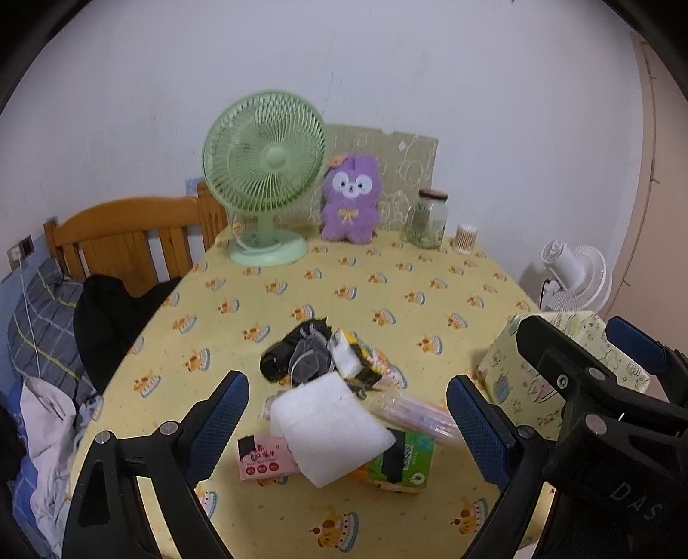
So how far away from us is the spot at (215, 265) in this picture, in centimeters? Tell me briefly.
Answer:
From the viewpoint of this photo, the spot at (215, 265) is 48.6 centimeters away.
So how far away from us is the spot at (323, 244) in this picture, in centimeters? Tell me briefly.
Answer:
From the viewpoint of this photo, the spot at (323, 244) is 60.6 centimeters away.
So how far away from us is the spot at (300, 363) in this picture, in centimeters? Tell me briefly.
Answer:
From the viewpoint of this photo, the spot at (300, 363) is 23.9 centimeters away.
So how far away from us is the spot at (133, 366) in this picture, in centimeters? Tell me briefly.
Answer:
From the viewpoint of this photo, the spot at (133, 366) is 25.3 centimeters away.
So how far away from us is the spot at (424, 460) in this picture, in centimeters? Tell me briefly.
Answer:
From the viewpoint of this photo, the spot at (424, 460) is 18.5 centimeters away.
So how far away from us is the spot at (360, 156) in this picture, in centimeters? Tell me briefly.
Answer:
From the viewpoint of this photo, the spot at (360, 156) is 58.4 centimeters away.
